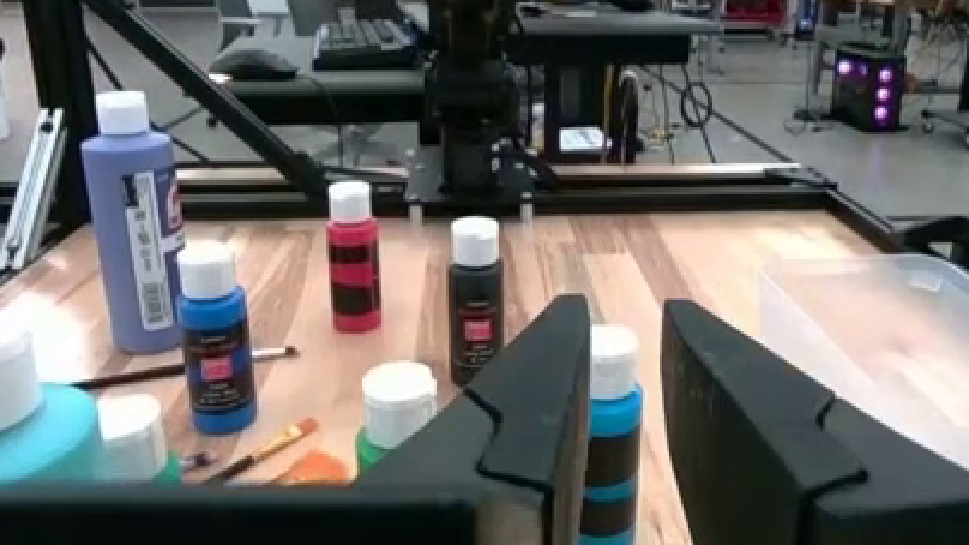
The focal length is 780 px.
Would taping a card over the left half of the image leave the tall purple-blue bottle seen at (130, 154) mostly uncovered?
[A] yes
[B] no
B
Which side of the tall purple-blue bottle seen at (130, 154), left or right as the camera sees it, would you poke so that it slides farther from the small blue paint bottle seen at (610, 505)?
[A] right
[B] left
A
